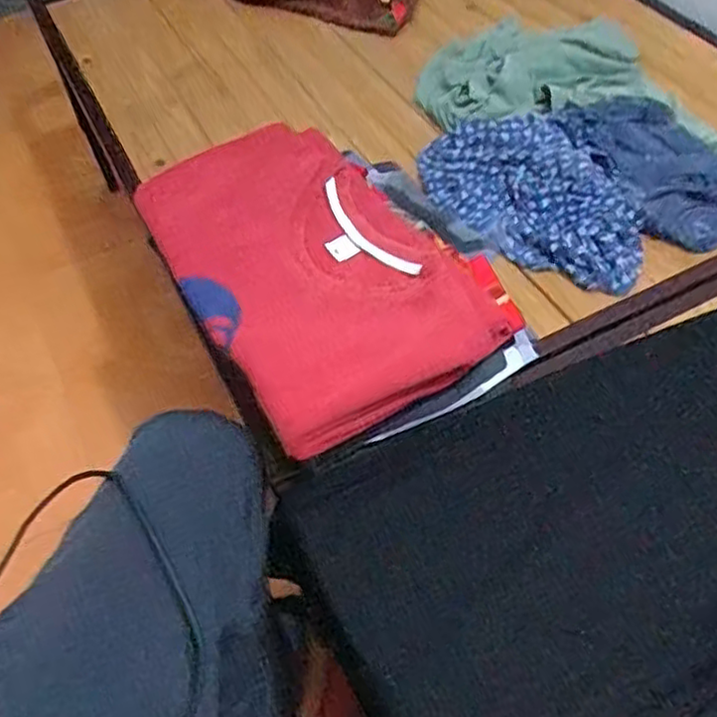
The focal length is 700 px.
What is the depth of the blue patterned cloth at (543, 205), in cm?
74.1
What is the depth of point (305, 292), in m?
0.59
